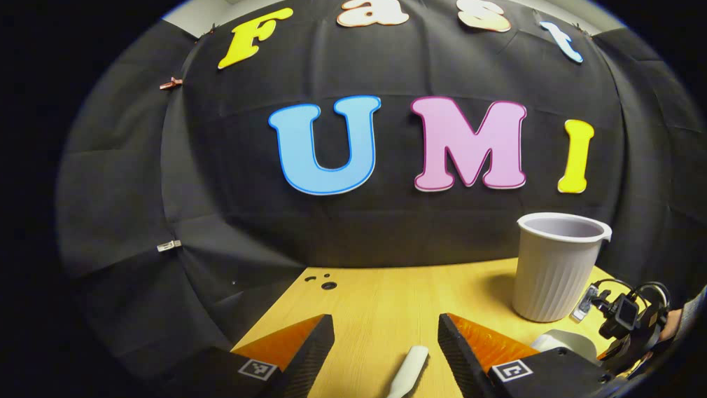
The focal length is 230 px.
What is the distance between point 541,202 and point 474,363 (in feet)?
2.339

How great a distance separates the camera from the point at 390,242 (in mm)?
650

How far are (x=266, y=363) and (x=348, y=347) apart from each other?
41.1 centimetres

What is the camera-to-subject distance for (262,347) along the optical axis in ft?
0.308

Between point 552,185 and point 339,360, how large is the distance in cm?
81.0

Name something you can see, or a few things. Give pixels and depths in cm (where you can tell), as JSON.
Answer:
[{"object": "bin", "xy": [555, 268], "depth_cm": 27.0}, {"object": "broom", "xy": [397, 387]}]

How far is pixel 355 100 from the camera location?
535mm

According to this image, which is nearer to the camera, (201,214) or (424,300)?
(424,300)

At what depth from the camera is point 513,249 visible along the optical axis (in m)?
0.593

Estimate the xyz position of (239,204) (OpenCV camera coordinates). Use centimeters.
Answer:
(-37.7, 1.2, 66.7)

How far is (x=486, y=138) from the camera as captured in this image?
508mm

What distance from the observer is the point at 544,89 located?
42.3cm

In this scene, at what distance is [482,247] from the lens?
2.008 feet

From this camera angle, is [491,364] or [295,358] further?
[295,358]

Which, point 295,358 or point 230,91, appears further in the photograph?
point 230,91

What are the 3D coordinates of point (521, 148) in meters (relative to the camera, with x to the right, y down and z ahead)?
(0.472, -0.181, 0.497)

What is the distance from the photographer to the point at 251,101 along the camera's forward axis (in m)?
0.572

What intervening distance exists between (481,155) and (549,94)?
37.7 cm
